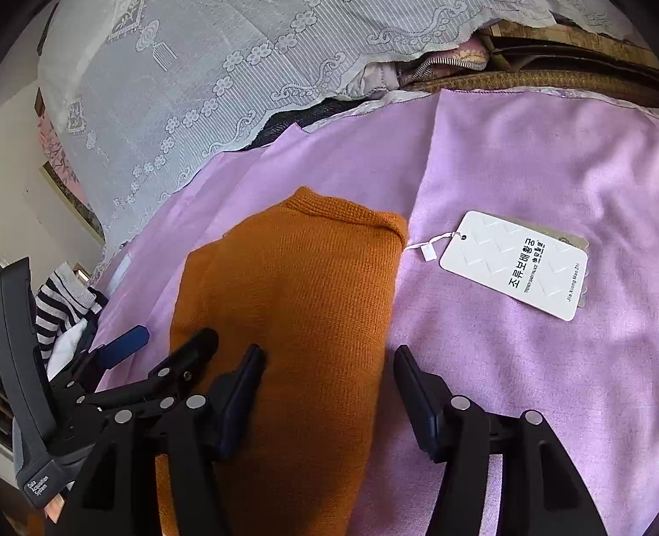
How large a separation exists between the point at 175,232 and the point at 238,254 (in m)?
0.333

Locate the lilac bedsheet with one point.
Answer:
(545, 162)

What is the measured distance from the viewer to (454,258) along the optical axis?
0.142 m

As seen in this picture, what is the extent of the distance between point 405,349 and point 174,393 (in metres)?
0.110

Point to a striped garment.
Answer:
[64, 296]

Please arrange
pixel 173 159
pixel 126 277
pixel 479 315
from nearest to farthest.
pixel 479 315 < pixel 126 277 < pixel 173 159

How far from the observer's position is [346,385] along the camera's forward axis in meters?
0.095

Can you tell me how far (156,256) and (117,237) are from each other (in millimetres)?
649

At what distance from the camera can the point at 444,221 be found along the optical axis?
0.159m

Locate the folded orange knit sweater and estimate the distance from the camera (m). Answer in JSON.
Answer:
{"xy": [295, 300], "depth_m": 0.118}

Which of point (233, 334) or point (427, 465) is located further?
point (233, 334)

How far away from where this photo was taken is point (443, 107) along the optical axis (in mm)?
211

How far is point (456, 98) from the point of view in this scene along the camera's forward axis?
216 millimetres

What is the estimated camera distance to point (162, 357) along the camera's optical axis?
201mm

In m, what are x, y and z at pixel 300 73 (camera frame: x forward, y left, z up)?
(0.400, 0.055, 0.367)

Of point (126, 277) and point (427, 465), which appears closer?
point (427, 465)

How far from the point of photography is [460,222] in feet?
0.505

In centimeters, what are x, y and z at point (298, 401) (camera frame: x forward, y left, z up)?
(9.1, 1.2, -5.0)

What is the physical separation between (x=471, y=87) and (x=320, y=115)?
28.5cm

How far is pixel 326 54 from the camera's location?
35.1 cm
